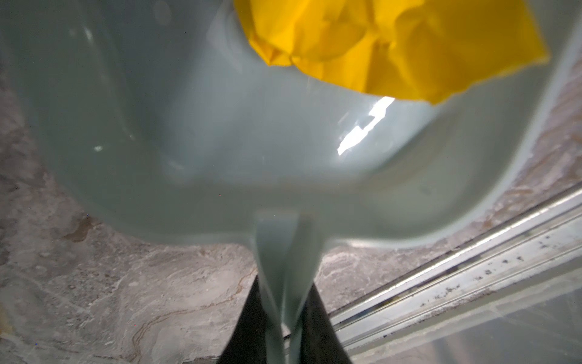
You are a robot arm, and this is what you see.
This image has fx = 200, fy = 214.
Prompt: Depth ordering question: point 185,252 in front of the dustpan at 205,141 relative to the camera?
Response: No

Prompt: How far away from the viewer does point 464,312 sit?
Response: 14.8 centimeters

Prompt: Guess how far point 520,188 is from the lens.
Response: 9.5 centimeters

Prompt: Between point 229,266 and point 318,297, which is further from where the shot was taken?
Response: Point 229,266

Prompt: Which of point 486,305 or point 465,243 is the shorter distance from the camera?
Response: Point 465,243

